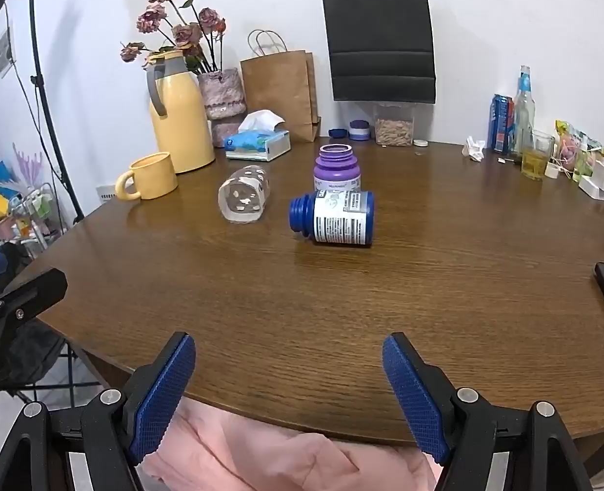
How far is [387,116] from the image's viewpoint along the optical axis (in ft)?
2.24

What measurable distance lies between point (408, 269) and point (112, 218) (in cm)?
54.1

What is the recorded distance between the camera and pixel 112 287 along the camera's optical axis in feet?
1.08

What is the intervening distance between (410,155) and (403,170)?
0.11 m

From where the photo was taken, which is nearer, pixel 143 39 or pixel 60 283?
pixel 60 283

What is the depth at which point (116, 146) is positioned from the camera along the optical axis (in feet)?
3.59

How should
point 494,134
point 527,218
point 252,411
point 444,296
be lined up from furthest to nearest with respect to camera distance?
point 494,134
point 527,218
point 444,296
point 252,411

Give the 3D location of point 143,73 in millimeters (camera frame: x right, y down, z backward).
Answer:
(-581, -648, -873)

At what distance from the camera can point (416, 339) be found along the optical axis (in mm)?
237

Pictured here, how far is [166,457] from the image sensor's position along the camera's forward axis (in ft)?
0.68

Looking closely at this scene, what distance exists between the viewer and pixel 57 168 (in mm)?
1287

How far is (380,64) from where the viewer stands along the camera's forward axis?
58.3 centimetres

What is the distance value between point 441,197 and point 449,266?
7.38 inches

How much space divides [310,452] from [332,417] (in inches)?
1.42

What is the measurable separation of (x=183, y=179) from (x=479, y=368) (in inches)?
26.19

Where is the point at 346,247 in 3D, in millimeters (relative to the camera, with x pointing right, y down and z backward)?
(54, 2, -362)

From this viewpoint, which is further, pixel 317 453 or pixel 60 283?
pixel 317 453

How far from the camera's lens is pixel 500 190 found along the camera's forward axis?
1.573 feet

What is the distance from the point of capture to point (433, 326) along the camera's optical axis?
0.25 m

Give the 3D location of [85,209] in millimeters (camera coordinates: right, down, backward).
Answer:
(-1236, -219, -1388)

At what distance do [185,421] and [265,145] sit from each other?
568 mm

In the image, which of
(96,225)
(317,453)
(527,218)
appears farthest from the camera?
(96,225)

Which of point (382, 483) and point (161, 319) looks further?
point (161, 319)
